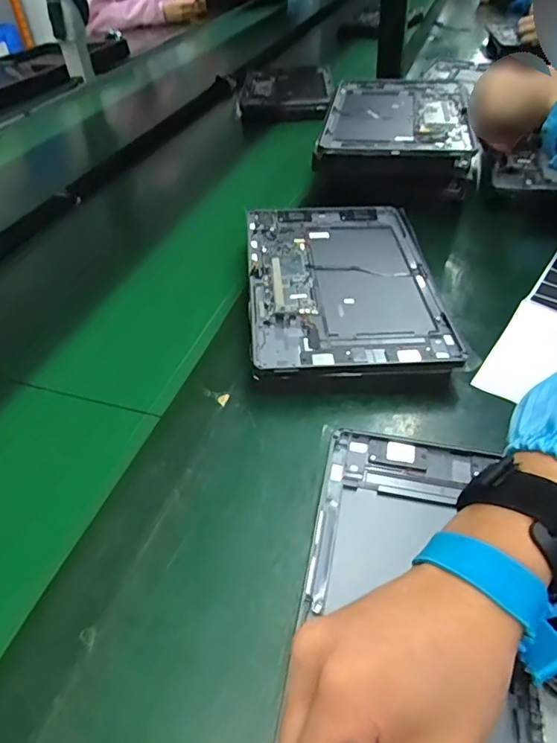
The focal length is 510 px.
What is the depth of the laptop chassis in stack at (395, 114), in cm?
64.3
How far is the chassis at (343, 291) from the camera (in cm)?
49.6
